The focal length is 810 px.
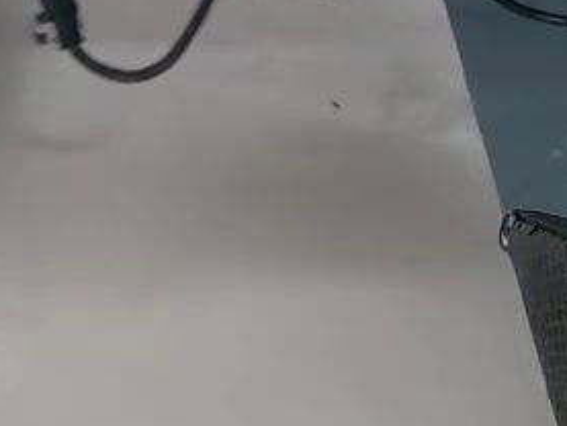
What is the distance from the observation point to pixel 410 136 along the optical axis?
46.7 cm

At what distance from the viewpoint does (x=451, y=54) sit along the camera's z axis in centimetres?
51.8

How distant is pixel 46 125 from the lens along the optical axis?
0.42 m

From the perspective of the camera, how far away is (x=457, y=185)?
45.0 cm

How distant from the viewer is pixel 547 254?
9.6 centimetres
